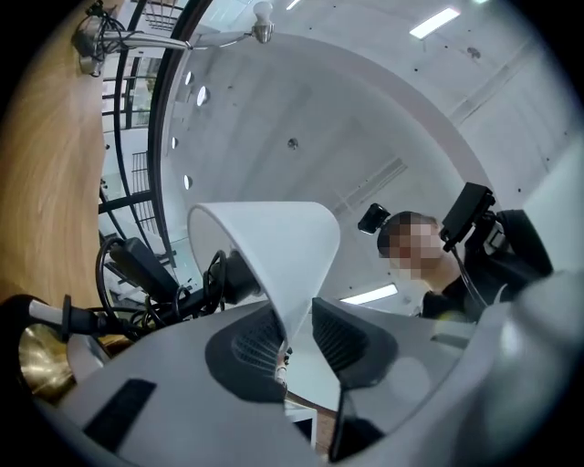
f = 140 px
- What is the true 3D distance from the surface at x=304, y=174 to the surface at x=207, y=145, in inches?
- 163.2 inches
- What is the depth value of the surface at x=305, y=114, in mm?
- 2194 millimeters
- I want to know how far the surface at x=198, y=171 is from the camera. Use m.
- 4.604 meters
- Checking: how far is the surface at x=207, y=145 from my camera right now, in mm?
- 4039 millimeters
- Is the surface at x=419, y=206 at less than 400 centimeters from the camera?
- yes
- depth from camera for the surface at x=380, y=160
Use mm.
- 1760 millimeters
